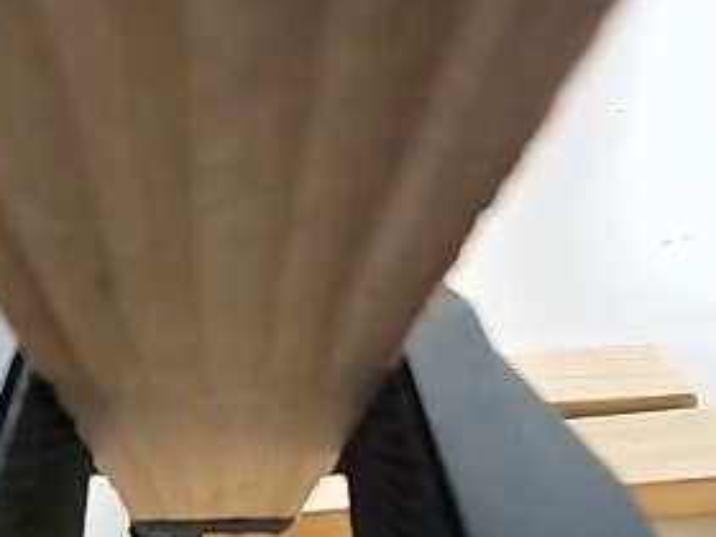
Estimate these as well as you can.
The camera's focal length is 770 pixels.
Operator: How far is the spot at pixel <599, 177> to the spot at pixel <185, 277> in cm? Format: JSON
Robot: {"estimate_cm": 44.9}
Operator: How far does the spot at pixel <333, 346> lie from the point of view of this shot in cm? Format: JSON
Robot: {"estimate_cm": 6.6}
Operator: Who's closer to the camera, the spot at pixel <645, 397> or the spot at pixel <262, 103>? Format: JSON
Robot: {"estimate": "spot at pixel <262, 103>"}
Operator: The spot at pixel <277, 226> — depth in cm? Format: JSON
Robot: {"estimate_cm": 5.3}
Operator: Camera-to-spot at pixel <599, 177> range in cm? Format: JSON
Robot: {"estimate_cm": 47.6}
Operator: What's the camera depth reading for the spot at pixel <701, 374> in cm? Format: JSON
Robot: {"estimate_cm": 36.4}
